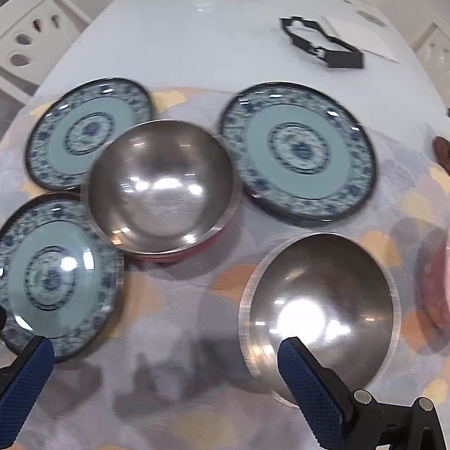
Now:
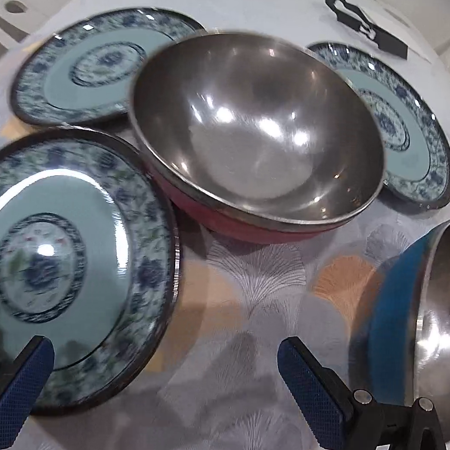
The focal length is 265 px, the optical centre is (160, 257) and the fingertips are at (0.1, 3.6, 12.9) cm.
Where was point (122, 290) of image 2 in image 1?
[95, 290]
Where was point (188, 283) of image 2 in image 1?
[132, 285]
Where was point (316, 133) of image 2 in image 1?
[207, 180]
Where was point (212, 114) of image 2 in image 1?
[138, 187]
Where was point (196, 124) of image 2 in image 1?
[127, 195]
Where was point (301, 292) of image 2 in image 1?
[203, 290]
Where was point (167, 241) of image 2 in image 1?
[119, 262]
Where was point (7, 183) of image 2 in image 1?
[29, 226]
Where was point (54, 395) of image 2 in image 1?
[60, 351]
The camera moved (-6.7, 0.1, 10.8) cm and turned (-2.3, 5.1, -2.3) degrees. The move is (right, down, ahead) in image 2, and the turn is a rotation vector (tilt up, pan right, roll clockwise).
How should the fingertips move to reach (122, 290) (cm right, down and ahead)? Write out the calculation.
In image 1: (95, 290)
Lens distortion: small
Corrected for the turn = (95, 290) rotated by (2.3, -5.1, 2.3) degrees = (69, 277)
Shift in x = 69 − 122 = -53 px
Pixels from centre = 69 − 160 = -91 px
Depth = (focal length × move right − pixels from centre × move ahead) / shift = (265 × (-6.7) − (-91) × 10.8) / (-53) = (-1775.5 − (-982.8)) / (-53) = -792.7 / (-53) = 15.0 cm
Right of the camera = (x − centre x) × depth / focal length = (122 − 160) × 15.0 / 265 = -2.2 cm
Down from the camera = (y − centre y) × depth / focal length = (290 − 257) × 15.0 / 265 = 1.9 cm
From the fingertips = (right, down, depth) − fingertips = (-2.2, 1.9, 15.0) − (0.1, 3.6, 12.9) = (-2.3, -1.7, 2.1) cm
Would the fingertips close on that exact spot? no
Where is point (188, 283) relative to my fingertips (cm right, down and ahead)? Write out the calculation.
In image 1: (132, 285)
Lens distortion: small
Corrected for the turn = (132, 285) rotated by (2.3, -5.1, 2.3) degrees = (107, 273)
Shift in x = 107 − 188 = -81 px
Pixels from centre = 107 − 160 = -53 px
Depth = (focal length × move right − pixels from centre × move ahead) / shift = (265 × (-6.7) − (-53) × 10.8) / (-81) = (-1775.5 − (-572.4)) / (-81) = -1203.1 / (-81) = 14.9 cm
Right of the camera = (x − centre x) × depth / focal length = (188 − 160) × 14.9 / 265 = 1.6 cm
Down from the camera = (y − centre y) × depth / focal length = (283 − 257) × 14.9 / 265 = 1.5 cm
From the fingertips = (right, down, depth) − fingertips = (1.6, 1.5, 14.9) − (0.1, 3.6, 12.9) = (1.5, -2.1, 2.0) cm
Would the fingertips close on that exact spot? no
